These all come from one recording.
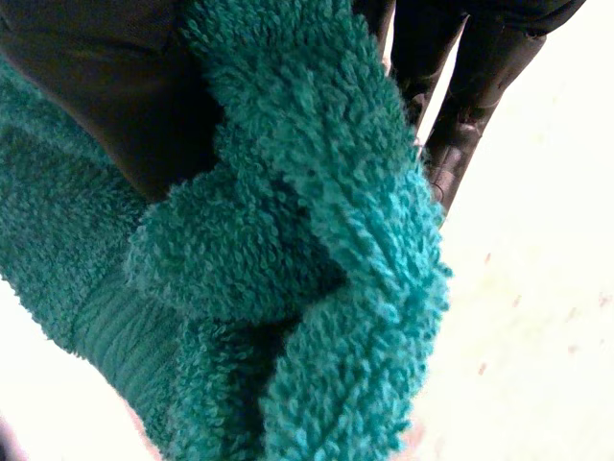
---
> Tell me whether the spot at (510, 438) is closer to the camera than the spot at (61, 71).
no
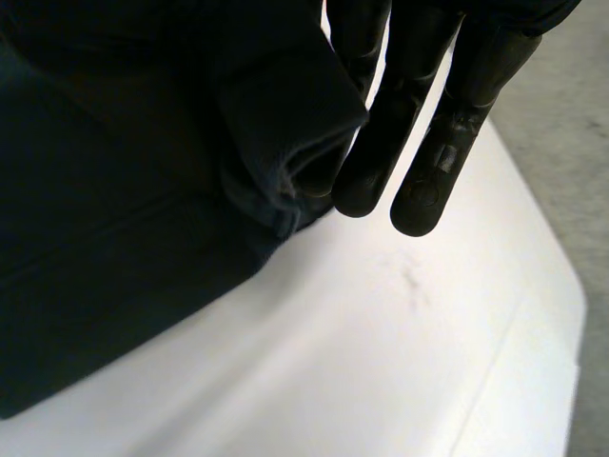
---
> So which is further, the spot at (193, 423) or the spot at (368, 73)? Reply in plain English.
Of the two, the spot at (193, 423) and the spot at (368, 73), the farther is the spot at (193, 423).
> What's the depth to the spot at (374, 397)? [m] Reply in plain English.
The range from the camera to the spot at (374, 397) is 0.239m.
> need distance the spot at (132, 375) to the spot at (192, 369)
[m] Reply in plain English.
From the spot at (132, 375) to the spot at (192, 369) it is 0.027m.
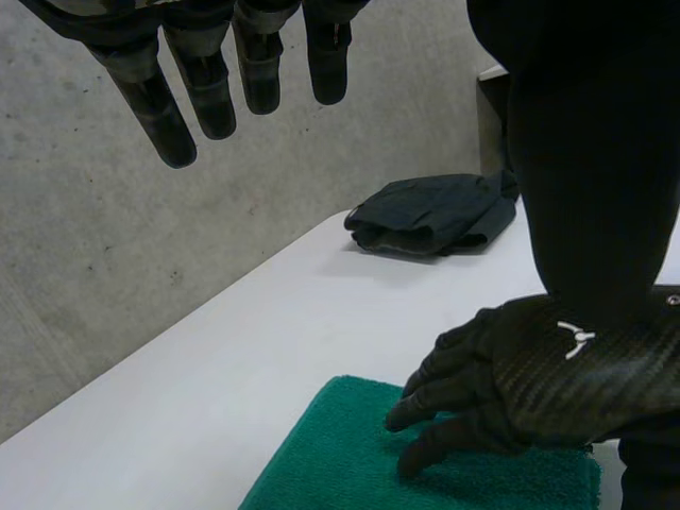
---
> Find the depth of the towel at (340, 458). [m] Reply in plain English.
By my estimate, the towel at (340, 458) is 0.309m from the camera.
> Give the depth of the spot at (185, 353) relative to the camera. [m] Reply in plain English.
Along the camera's viewing axis, the spot at (185, 353) is 0.611m out.
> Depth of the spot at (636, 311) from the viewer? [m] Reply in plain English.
From where the picture was taken, the spot at (636, 311) is about 0.192m away.
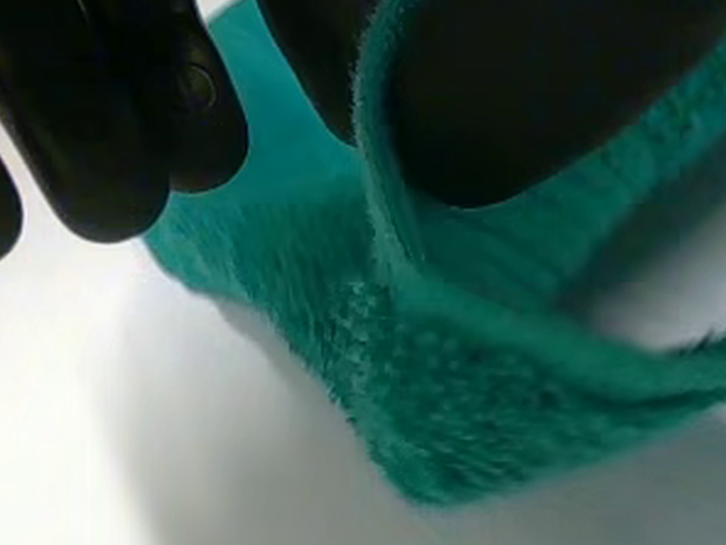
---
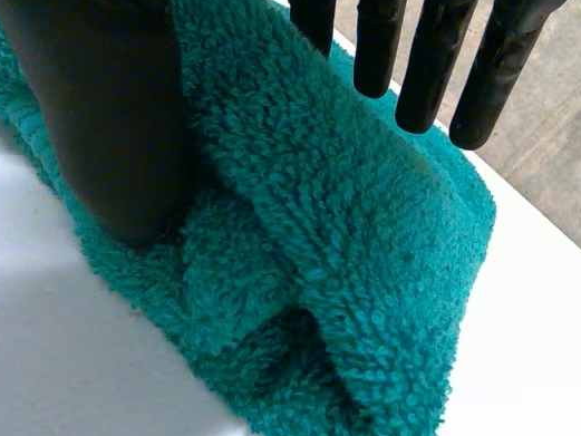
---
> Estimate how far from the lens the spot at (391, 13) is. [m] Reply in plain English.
Along the camera's viewing axis, the spot at (391, 13) is 0.136m out.
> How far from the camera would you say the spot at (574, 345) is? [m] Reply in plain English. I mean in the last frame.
The camera sees the spot at (574, 345) at a depth of 0.251m.
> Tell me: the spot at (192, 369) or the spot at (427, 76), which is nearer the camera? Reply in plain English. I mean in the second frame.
The spot at (192, 369) and the spot at (427, 76) differ in depth, and the closer of them is the spot at (427, 76).
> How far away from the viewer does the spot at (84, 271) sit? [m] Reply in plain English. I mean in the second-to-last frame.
Measured from the camera, the spot at (84, 271) is 0.327m away.
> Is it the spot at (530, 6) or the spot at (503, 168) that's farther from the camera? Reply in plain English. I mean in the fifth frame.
Looking at the spot at (530, 6) and the spot at (503, 168), the one further back is the spot at (503, 168).
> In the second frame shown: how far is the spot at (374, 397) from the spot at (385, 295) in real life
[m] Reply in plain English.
The 3D distance between the spot at (385, 295) and the spot at (374, 397) comes to 0.072m.
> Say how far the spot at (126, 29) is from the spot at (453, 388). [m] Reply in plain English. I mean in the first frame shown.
The distance from the spot at (126, 29) to the spot at (453, 388) is 0.470m.
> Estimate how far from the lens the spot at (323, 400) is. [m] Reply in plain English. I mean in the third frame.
The spot at (323, 400) appears at a camera distance of 0.364m.
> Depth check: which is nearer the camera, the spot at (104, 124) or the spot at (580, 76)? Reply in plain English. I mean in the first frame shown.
Between the spot at (104, 124) and the spot at (580, 76), the one that comes first in depth is the spot at (104, 124).
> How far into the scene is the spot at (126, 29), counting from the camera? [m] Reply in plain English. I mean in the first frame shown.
The camera's distance to the spot at (126, 29) comes out to 0.144m.
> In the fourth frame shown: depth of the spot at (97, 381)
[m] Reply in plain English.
Looking through the camera, the spot at (97, 381) is about 0.268m away.
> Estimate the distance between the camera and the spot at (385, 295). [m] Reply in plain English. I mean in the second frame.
The spot at (385, 295) is at a depth of 0.278m.
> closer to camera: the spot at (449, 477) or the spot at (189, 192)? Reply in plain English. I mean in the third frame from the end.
Between the spot at (449, 477) and the spot at (189, 192), the lens is nearest to the spot at (449, 477).
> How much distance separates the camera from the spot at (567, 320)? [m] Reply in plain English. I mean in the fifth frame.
Relative to the camera, the spot at (567, 320) sits at a depth of 0.277m.
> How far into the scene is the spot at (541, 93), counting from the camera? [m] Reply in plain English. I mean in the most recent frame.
The camera sees the spot at (541, 93) at a depth of 0.560m.
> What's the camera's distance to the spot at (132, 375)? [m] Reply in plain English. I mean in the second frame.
The distance from the camera to the spot at (132, 375) is 0.162m.
